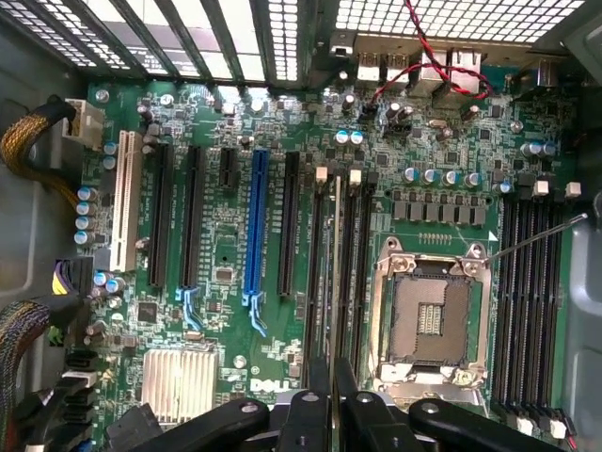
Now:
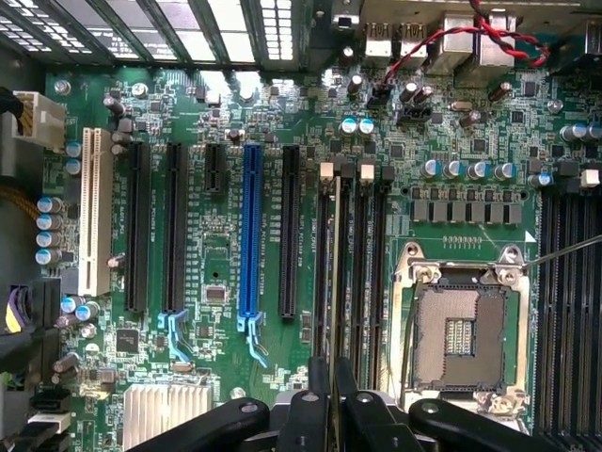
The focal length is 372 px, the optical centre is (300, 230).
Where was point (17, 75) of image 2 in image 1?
[65, 85]
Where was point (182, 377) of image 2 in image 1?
[193, 344]
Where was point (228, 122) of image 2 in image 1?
[240, 130]
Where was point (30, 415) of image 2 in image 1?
[63, 372]
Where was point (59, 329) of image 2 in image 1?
[91, 299]
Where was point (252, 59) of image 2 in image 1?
[263, 78]
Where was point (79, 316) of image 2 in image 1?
[109, 289]
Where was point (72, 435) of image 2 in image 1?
[98, 391]
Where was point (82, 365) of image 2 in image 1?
[108, 332]
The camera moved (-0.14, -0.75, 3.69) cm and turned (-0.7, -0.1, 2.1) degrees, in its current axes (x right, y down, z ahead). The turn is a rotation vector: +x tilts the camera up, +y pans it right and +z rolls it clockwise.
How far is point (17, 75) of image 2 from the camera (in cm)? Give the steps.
Match in image 1: (65, 85)
Lens distortion: small
With the camera's turn undone = (65, 85) rotated by (0.7, 0.1, -2.1) degrees = (60, 89)
Disparity in x = 60 - 17 = 43 px
Pixels from centre = 60 - 300 = -240 px
Depth = (focal length · move right - pixels from centre · move ahead) / disparity = (372 · (-0.14) - (-240) · 3.69) / 43 = (-52.08 - (-885.6)) / 43 = 833.52 / 43 = 19.4 cm
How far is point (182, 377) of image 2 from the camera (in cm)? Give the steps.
Match in image 1: (193, 344)
Lens distortion: small
With the camera's turn undone = (193, 344) rotated by (0.7, 0.1, -2.1) degrees = (198, 343)
Disparity in y = 343 - 377 = -34 px
Pixels from centre = 343 - 230 = 113 px
Depth = (focal length · move down - pixels from centre · move ahead) / disparity = (372 · (-0.75) - 113 · 3.69) / (-34) = (-279 - 416.97) / (-34) = -695.97 / (-34) = 20.5 cm
